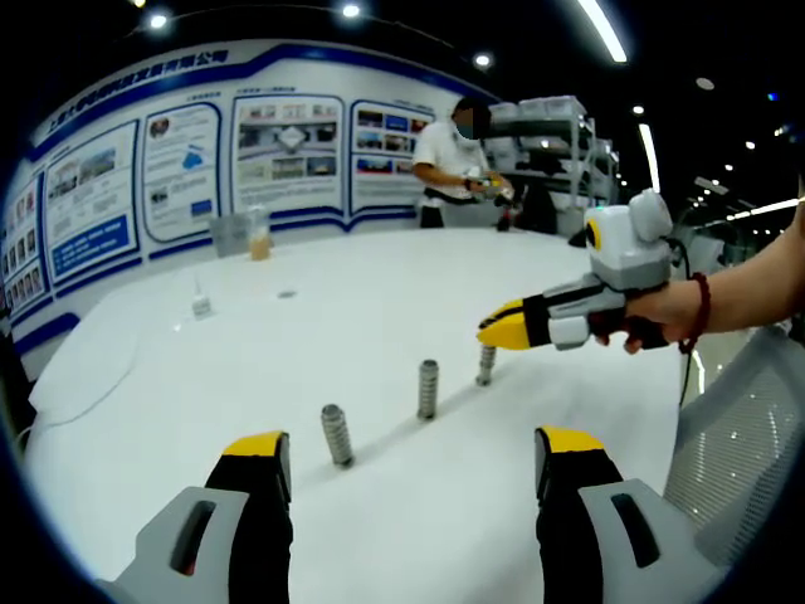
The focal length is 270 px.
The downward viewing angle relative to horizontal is 23°.
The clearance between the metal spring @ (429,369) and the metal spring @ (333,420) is 0.067 m.
